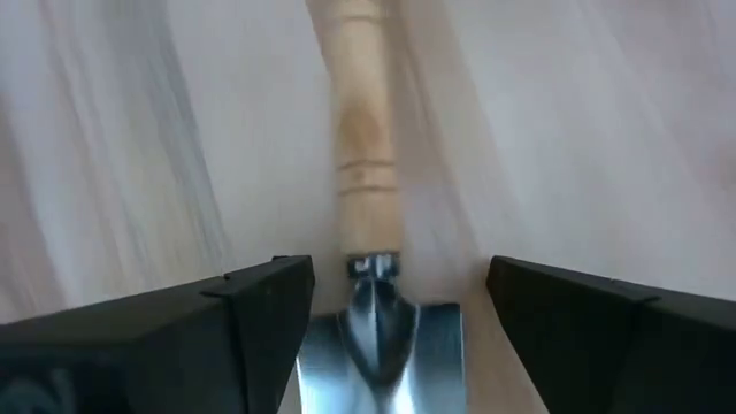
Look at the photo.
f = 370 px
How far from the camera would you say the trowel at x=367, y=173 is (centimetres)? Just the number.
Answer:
10.5
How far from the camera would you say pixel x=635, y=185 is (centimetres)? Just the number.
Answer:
11.2
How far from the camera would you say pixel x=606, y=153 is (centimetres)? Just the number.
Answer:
11.3
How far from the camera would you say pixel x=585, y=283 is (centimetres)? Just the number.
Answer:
7.2
